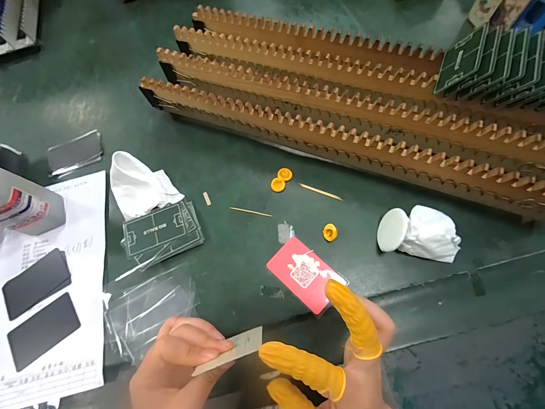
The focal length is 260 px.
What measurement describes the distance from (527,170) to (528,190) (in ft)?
0.19

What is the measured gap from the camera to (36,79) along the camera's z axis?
0.51m

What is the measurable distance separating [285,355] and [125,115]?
18.33 inches

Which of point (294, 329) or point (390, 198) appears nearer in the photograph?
point (294, 329)

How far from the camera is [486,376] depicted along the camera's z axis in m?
0.85

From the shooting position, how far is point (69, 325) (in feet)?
1.06

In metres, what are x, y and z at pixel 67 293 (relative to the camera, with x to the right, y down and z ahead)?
(-0.272, 0.118, 0.341)

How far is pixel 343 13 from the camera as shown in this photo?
0.50 m

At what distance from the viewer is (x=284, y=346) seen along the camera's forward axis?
0.600ft

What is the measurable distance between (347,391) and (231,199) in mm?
259

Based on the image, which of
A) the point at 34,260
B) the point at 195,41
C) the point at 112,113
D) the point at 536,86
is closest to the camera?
the point at 536,86

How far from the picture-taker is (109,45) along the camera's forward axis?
1.752ft

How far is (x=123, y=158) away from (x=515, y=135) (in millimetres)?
485

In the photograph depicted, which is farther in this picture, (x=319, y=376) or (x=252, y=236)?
(x=252, y=236)

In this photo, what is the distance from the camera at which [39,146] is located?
43.7cm

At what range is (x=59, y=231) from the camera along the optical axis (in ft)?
1.25

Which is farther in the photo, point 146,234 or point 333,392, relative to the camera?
point 146,234

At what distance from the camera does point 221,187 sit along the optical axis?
380 mm

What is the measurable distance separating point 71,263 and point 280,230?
294mm

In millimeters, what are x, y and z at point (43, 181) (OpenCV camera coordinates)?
(-367, -36, 413)

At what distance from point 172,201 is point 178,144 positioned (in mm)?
105

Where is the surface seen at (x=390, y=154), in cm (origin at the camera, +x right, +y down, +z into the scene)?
(13.9, -5.9, 30.4)

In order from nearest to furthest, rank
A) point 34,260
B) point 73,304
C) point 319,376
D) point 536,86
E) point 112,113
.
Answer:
point 319,376 < point 536,86 < point 73,304 < point 34,260 < point 112,113
